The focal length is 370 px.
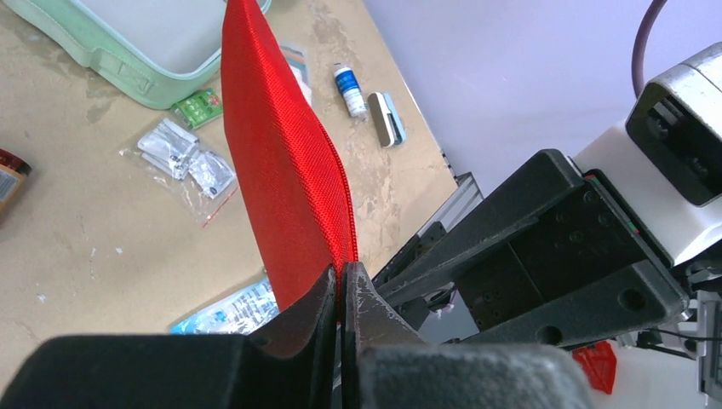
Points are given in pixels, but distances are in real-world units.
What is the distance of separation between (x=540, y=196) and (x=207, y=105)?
42.6 centimetres

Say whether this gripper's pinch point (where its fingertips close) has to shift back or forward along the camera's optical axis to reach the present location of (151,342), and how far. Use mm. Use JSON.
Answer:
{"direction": "back", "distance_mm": 114}

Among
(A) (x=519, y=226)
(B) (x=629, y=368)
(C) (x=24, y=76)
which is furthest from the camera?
(B) (x=629, y=368)

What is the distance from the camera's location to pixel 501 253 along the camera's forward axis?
184 millimetres

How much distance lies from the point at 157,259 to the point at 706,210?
1.462 ft

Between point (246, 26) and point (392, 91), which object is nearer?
point (246, 26)

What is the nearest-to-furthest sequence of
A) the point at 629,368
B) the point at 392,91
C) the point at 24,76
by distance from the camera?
1. the point at 24,76
2. the point at 392,91
3. the point at 629,368

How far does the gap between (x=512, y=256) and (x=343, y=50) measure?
0.607 metres

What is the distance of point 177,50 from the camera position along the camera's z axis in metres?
0.459

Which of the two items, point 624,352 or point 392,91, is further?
point 624,352

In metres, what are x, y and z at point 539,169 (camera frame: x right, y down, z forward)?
(0.074, -0.016, 0.155)

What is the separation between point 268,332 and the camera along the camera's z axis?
0.080m

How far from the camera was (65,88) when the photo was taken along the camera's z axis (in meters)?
0.378

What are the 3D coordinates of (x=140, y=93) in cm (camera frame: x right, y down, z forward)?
(-25.2, -12.7, 40.3)

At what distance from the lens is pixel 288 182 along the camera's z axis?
6.15 inches

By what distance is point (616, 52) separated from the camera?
59.1 centimetres

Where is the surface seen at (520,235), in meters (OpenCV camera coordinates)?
(0.074, 0.013, 0.176)

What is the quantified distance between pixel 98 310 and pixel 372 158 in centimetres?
45.8

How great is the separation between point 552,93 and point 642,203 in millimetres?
620

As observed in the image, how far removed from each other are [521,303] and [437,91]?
710 mm

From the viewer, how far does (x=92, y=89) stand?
1.291 feet

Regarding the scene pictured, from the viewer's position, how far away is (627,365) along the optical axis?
274.5cm

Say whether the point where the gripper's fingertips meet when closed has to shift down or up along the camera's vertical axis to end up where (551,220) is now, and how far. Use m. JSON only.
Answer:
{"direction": "up", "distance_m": 0.019}

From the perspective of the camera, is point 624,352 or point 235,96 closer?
point 235,96

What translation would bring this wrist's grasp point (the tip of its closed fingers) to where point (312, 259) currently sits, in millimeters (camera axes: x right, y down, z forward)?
(-14, -4, 2)

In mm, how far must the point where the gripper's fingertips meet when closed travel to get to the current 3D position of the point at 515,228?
77

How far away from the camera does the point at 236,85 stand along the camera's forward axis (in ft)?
0.581
